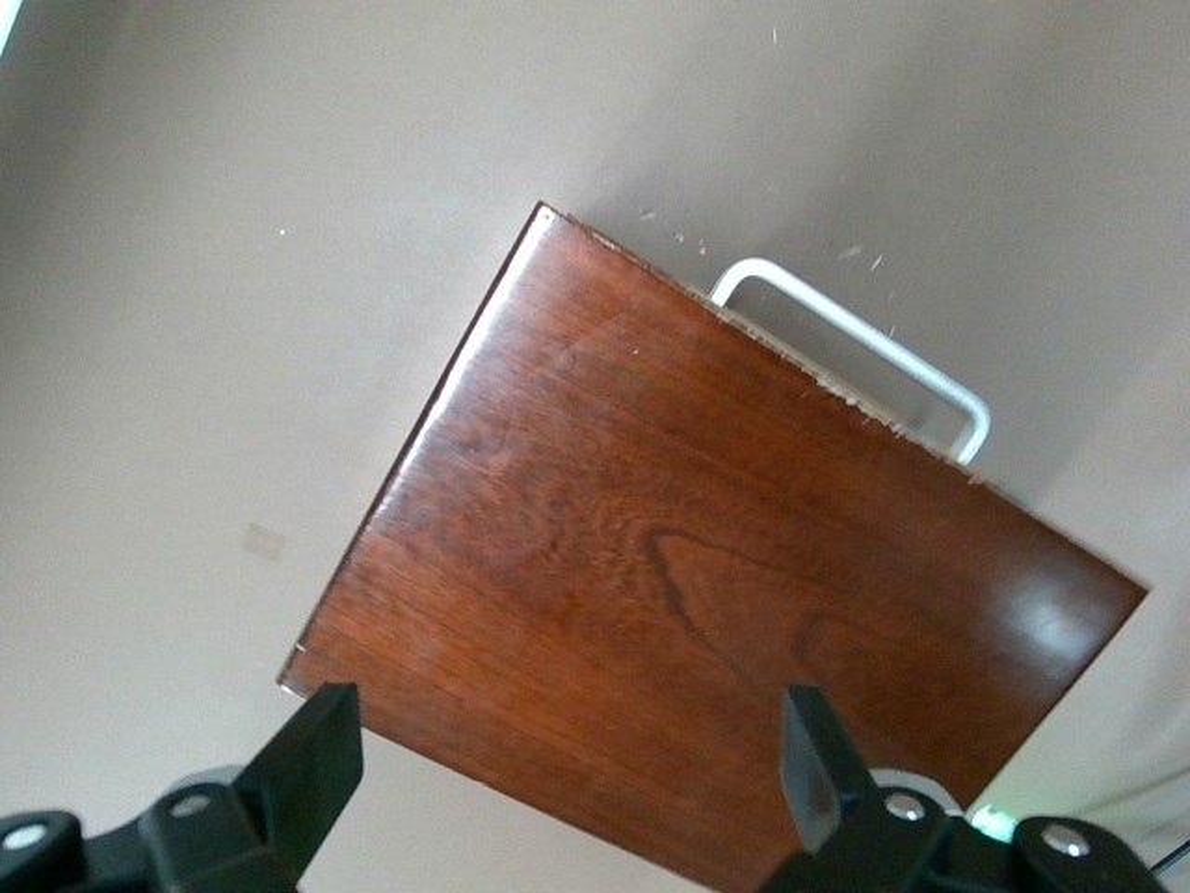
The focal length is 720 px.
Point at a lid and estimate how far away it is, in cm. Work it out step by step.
Position in the image: (705, 579)
Endpoints: (409, 441), (998, 771)
Size in the image = √((998 - 409)² + (771 - 441)²) = 675 px
Physical size ≈ 33.9 cm
Depth = focal length × physical size / size in the image = 720 × 33.9 / 675 = 36.2 cm
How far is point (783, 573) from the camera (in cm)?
33.6
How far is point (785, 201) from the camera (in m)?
0.494
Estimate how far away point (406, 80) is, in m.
0.467
